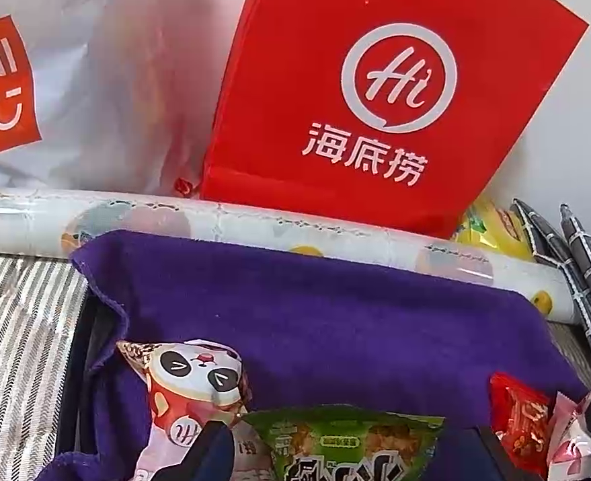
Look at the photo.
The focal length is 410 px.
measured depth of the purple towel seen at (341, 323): 27 centimetres
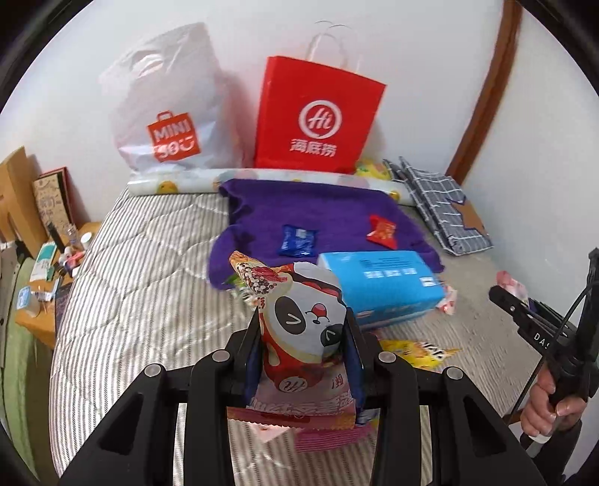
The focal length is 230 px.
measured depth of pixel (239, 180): 38 centimetres
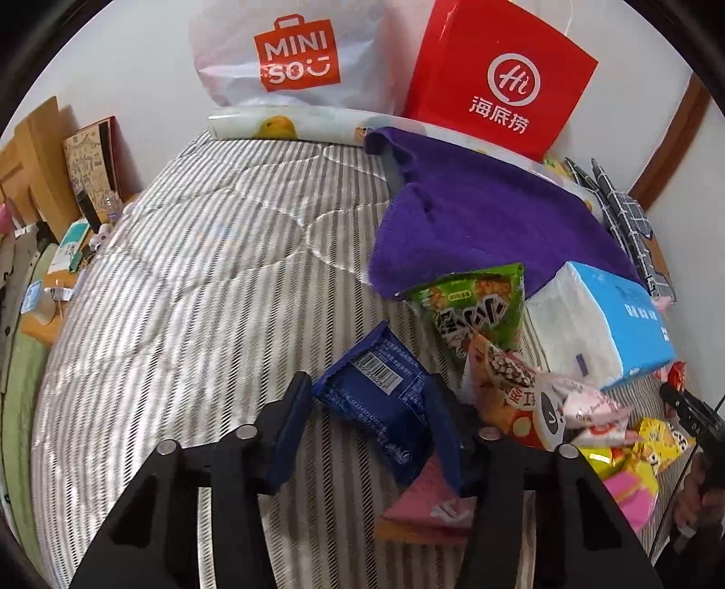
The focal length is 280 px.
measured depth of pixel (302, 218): 20 centimetres
